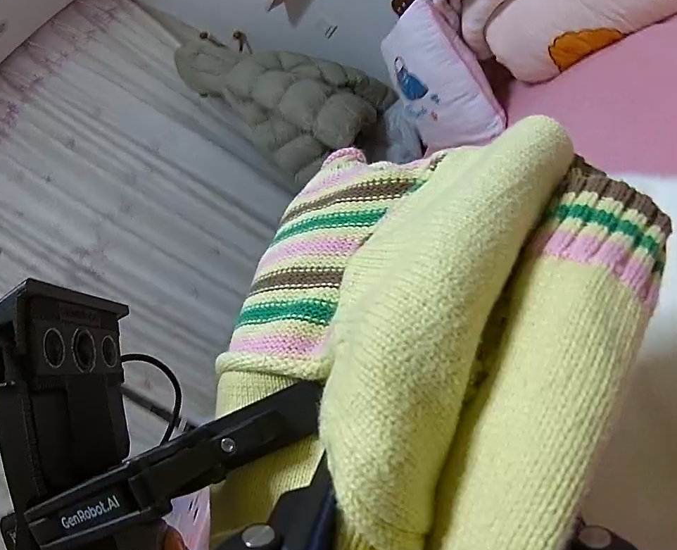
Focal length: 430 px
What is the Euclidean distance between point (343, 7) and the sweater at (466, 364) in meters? About 1.97m.
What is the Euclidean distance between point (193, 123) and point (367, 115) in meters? About 0.81m.
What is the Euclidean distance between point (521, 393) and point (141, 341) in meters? About 1.71m.
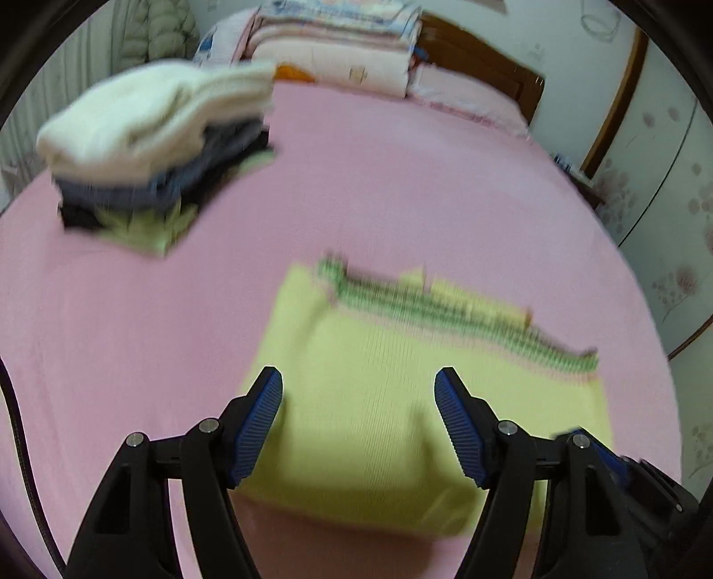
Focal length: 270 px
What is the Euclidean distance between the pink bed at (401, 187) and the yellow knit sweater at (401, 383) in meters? About 0.30m.
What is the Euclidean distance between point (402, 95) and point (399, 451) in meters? About 1.09m.
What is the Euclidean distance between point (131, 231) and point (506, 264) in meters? About 0.46m.
